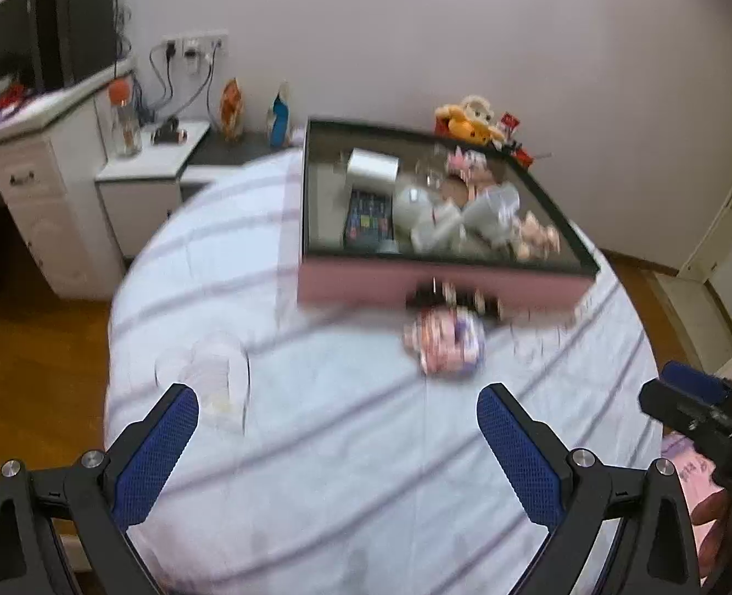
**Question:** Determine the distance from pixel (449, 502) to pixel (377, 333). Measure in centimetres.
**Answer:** About 13.0 cm apart.

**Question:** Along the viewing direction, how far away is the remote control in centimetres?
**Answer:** It's roughly 31.1 cm from the lens.

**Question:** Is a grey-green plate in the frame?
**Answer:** No.

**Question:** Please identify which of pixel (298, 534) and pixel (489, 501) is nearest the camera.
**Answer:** Pretty sure it's pixel (298, 534).

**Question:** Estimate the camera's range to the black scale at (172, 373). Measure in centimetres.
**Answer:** The camera can't see the black scale from here.

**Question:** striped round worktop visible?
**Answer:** Yes.

